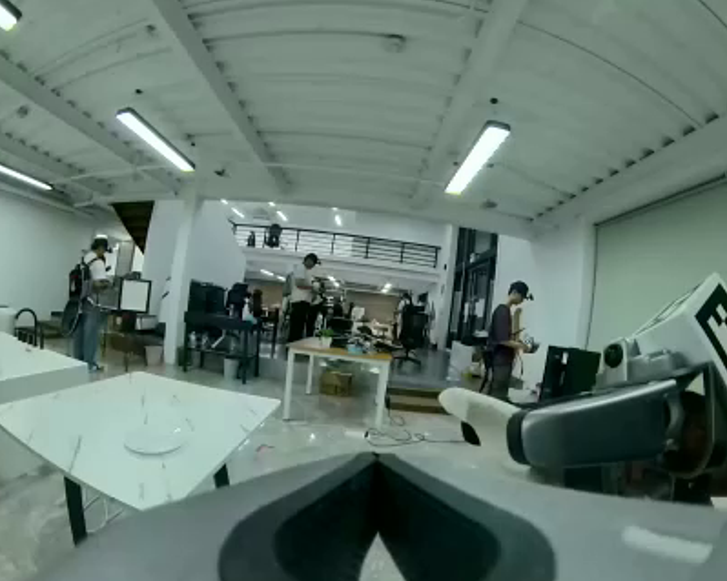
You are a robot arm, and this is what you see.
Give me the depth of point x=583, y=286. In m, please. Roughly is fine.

Approximately 2.8 metres.

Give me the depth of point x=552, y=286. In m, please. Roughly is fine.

Approximately 3.4 metres.

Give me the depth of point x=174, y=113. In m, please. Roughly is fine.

Approximately 2.3 metres.

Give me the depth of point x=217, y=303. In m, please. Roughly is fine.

Approximately 5.1 metres.

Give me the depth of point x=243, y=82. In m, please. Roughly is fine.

Approximately 2.0 metres.

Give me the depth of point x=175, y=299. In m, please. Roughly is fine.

Approximately 3.8 metres.

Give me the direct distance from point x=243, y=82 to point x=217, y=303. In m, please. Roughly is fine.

Straight line: 4.1 metres.

